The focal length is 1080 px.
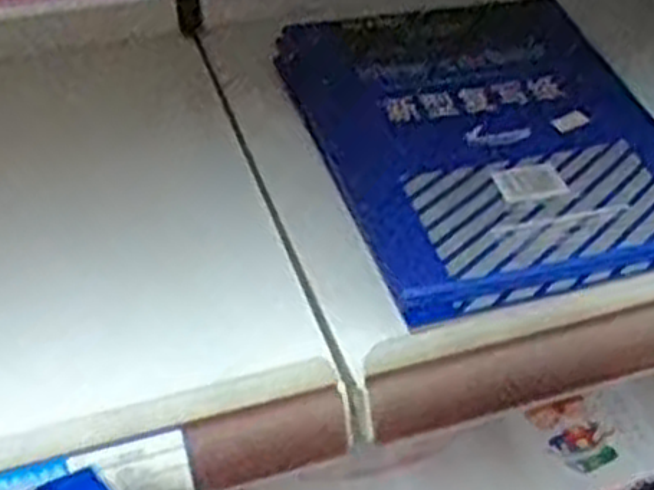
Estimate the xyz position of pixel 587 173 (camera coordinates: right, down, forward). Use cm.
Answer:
(14.2, -4.0, 57.9)

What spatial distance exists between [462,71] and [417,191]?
0.110 meters

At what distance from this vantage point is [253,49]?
27.82 inches

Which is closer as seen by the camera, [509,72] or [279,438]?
[279,438]

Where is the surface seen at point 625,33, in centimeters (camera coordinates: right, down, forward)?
(20.0, -14.2, 71.0)

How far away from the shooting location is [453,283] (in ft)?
1.700

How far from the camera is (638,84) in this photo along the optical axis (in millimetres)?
714

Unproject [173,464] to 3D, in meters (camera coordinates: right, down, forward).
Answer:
(-0.066, 0.096, 0.477)

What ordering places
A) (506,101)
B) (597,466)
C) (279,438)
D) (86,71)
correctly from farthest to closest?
(597,466) → (86,71) → (506,101) → (279,438)

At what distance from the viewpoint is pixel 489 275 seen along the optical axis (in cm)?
52.3

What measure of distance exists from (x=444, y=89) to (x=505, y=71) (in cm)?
4.1

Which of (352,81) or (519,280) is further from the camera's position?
(352,81)

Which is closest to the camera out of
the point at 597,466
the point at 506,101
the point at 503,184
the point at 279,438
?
the point at 279,438

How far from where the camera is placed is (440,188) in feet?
1.922

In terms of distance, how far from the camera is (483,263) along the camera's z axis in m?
0.535

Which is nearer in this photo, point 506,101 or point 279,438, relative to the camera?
point 279,438

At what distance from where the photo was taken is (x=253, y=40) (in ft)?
2.324

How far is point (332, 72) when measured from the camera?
26.42 inches

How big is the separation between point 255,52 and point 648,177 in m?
0.270

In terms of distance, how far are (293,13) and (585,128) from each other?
205 millimetres

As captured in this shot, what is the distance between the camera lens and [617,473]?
816 mm

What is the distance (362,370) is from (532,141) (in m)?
0.190

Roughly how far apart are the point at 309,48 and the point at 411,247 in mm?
191
